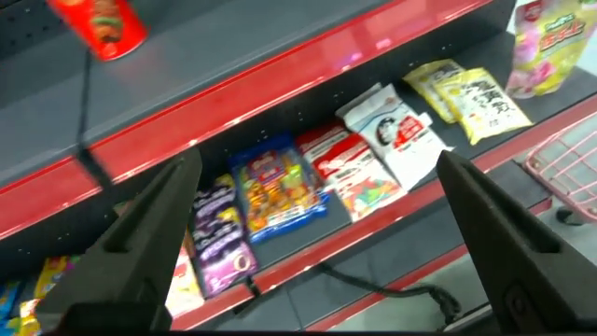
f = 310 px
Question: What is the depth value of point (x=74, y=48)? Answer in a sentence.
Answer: From the lens, point (x=74, y=48) is about 16.7 inches away.

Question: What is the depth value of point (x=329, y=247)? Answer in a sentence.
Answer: From the lens, point (x=329, y=247) is about 24.4 inches away.

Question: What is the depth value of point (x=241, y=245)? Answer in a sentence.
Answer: From the lens, point (x=241, y=245) is about 24.8 inches away.

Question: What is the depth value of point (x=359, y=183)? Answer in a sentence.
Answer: From the lens, point (x=359, y=183) is about 25.0 inches away.

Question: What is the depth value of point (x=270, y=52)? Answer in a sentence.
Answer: From the lens, point (x=270, y=52) is about 11.1 inches away.

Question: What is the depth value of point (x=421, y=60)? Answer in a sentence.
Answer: From the lens, point (x=421, y=60) is about 30.9 inches away.

